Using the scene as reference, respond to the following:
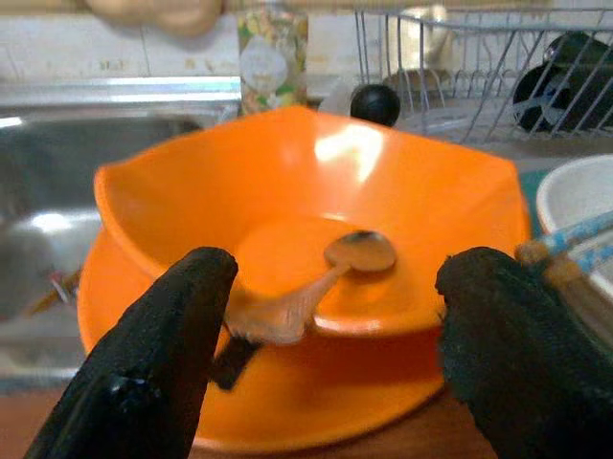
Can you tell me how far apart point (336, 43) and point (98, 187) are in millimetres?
444

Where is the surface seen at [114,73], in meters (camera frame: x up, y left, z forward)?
(0.219, 0.273, 0.543)

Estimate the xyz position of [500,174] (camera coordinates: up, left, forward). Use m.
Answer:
(0.027, -0.100, 0.196)

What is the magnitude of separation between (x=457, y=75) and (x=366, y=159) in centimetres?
36.1

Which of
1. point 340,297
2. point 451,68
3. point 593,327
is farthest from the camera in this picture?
point 451,68

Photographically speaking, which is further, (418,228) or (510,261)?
(418,228)

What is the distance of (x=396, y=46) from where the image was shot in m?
0.43

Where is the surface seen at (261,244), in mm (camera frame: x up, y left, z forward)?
(-11, 28, 236)

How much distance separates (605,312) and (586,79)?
293 mm

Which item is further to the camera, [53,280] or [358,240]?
[53,280]

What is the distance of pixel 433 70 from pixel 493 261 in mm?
404

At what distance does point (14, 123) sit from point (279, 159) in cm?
42.4

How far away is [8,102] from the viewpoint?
521mm

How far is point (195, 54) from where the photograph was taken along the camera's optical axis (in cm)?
53.6

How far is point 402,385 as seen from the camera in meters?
0.14

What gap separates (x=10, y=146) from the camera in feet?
1.59

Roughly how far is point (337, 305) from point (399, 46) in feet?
1.06

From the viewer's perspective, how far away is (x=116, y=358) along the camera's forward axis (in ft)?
0.20

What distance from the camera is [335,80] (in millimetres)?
530

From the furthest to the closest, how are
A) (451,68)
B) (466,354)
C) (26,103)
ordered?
(26,103), (451,68), (466,354)

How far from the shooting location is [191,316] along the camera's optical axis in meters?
0.07

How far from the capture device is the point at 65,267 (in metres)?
0.47

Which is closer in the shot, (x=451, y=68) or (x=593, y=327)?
(x=593, y=327)
